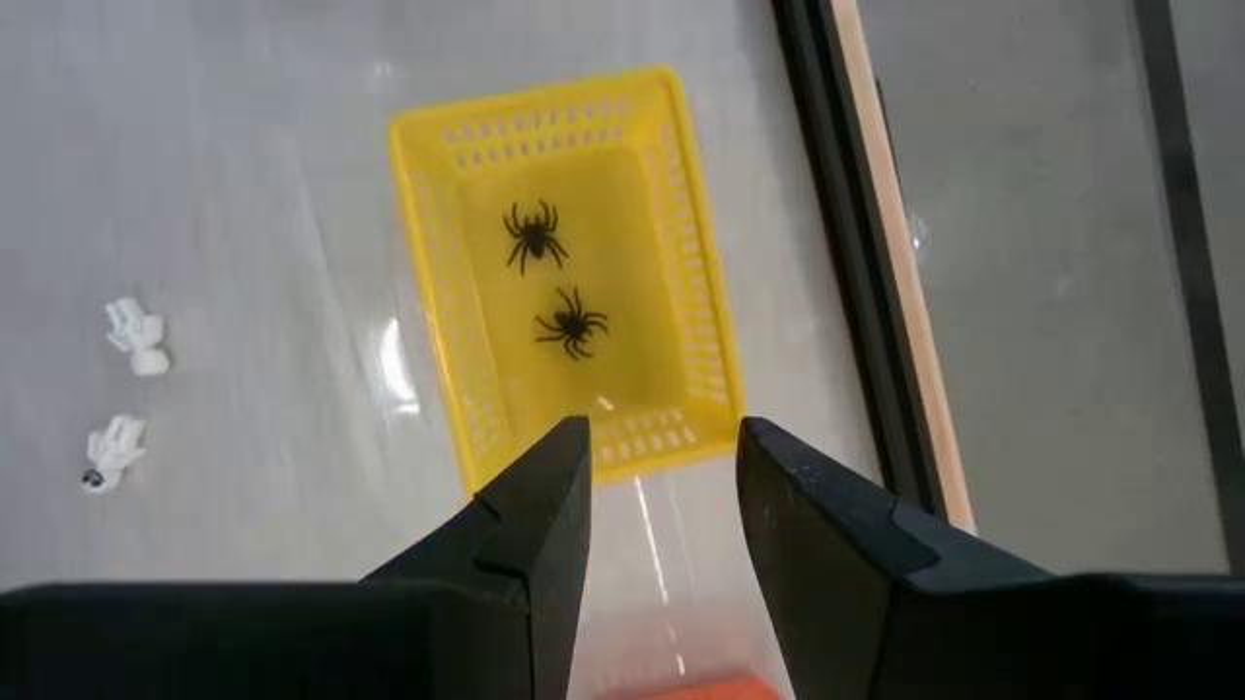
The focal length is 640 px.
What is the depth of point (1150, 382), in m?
1.26
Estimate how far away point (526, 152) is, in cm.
27.1
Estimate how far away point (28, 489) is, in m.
0.28
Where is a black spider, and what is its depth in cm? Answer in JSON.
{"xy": [572, 327], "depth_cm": 29.3}
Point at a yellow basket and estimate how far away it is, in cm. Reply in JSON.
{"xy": [559, 162], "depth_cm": 28.5}
